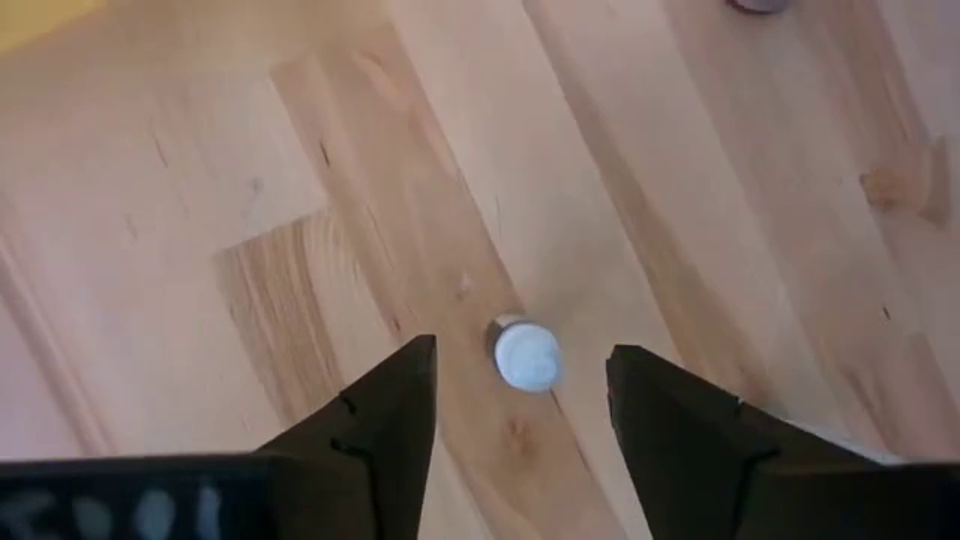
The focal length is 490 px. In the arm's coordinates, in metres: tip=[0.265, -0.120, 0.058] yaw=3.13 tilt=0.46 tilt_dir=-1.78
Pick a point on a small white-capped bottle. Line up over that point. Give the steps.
Small white-capped bottle: at (527, 356)
Spot straight below the gripper: (515, 354)
Gap right in the image ≈ 0.003 m
Gap up in the image ≈ -0.001 m
Image right, in the arm's axes = (cos(yaw), sin(yaw)) = (cos(3.13), sin(3.13)) = (-1.000, 0.012)
Image up, in the arm's axes = (-sin(yaw), cos(yaw)) = (-0.012, -1.000)
Move = gap right × image right + gap up × image up = 0.003 × (-1.000, 0.012) + (-0.001) × (-0.012, -1.000) = (-0.003, 0.001) m
Target = tip + move = (0.265, -0.120) + (-0.003, 0.001) = (0.262, -0.119) m
Distance to move = √((-0.003)² + 0.001²) = 0.003 m
Already lined up (within 0.02 m)? 0.003 < 0.02, so yes
